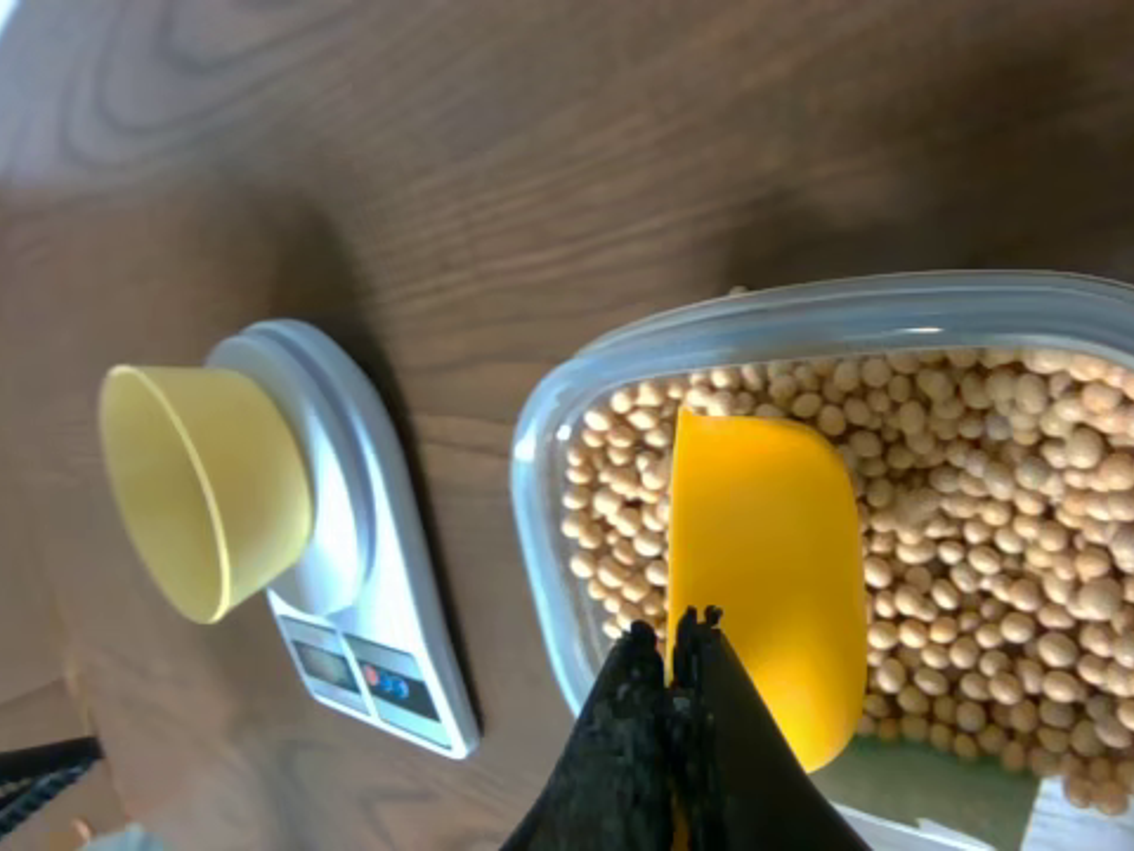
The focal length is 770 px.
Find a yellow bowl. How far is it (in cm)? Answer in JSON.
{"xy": [199, 447], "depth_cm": 30.1}
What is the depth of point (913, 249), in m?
0.191
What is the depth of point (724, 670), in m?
0.080
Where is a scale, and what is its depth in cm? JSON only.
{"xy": [357, 611], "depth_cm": 37.7}
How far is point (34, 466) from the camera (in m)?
0.819
